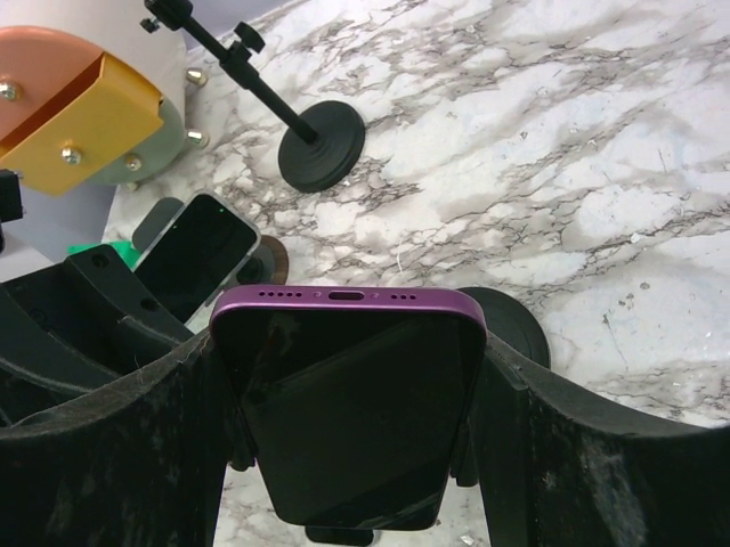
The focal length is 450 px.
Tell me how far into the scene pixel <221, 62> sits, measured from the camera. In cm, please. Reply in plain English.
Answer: The estimated depth of pixel <221, 62> from the camera is 39.8 cm.
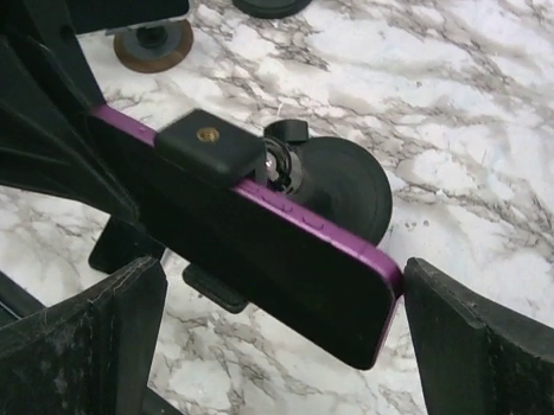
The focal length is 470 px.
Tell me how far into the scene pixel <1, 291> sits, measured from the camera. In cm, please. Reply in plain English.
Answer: The estimated depth of pixel <1, 291> from the camera is 46.1 cm.
